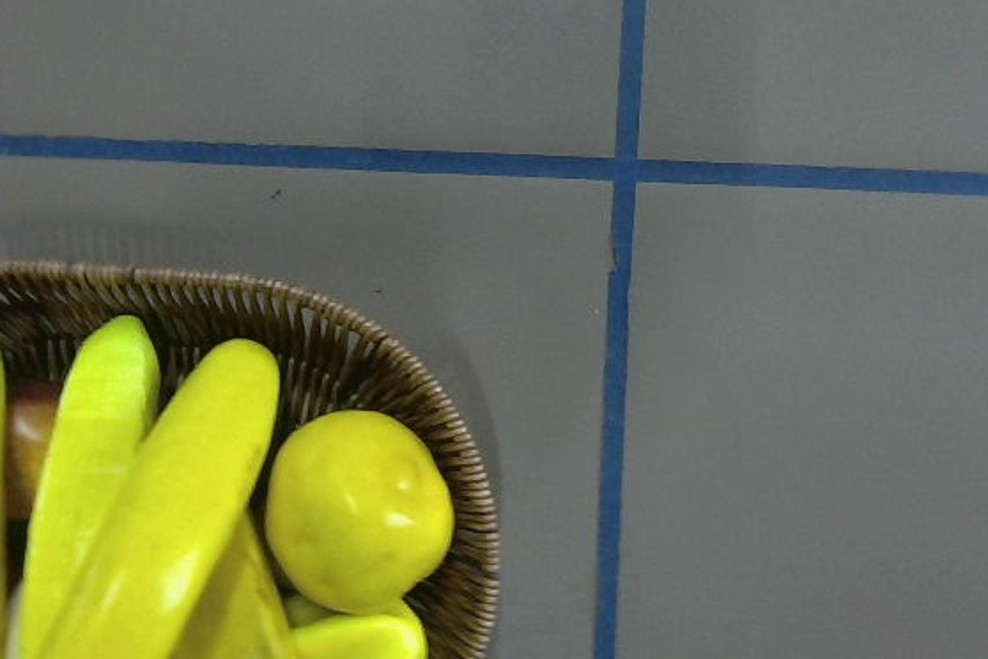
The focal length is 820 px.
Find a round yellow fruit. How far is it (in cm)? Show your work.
Pixel: (358, 498)
Endpoints: (309, 424), (401, 596)
Apparent size = sqrt((401 - 309)^2 + (596 - 424)^2) = 195 px
True size: about 7.3 cm
Distance = focal length * true size / apparent size = 820 * 7.3 / 195 = 30.7 cm
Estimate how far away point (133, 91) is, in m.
0.379
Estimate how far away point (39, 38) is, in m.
0.380
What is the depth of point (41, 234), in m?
0.382
